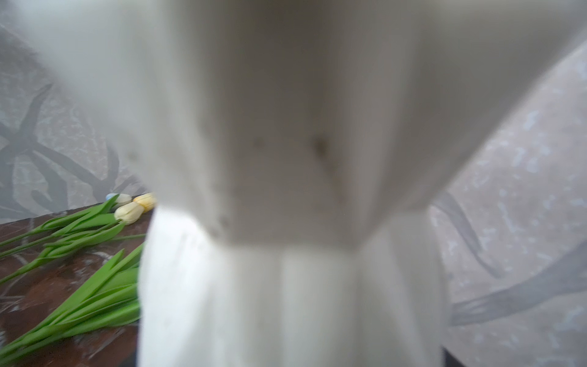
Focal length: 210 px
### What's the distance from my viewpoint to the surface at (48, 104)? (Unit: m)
0.415m

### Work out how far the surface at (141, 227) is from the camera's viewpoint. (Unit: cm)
38.4cm

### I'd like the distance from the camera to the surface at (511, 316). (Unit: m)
0.185m

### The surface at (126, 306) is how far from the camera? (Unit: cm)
22.4cm

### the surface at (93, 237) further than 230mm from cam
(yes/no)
yes

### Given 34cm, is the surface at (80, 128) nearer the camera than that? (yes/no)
no

